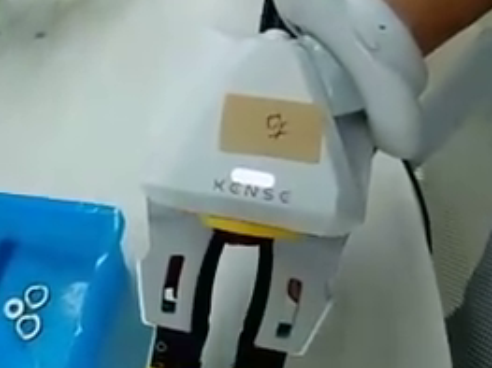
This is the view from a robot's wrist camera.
How long is the tan sticker, as best you can tell?
A) 5.1 centimetres
B) 2.7 centimetres

B) 2.7 centimetres

